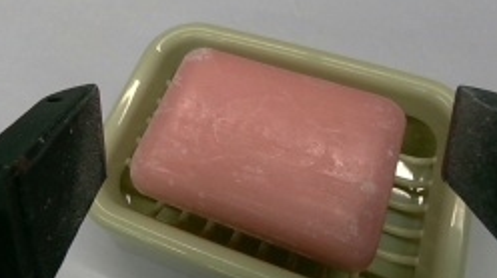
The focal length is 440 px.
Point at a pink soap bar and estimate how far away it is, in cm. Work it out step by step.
Location: (269, 149)
Opposite edges: (155, 114), (389, 192)
Size in pixels = √((389 - 155)² + (192 - 114)²) = 247 px
True size ≈ 7.4 cm
Depth = focal length · true size / size in pixels = 440 · 7.4 / 247 = 13.2 cm
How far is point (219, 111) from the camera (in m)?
0.137
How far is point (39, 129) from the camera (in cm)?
7.5
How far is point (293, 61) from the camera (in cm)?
16.1
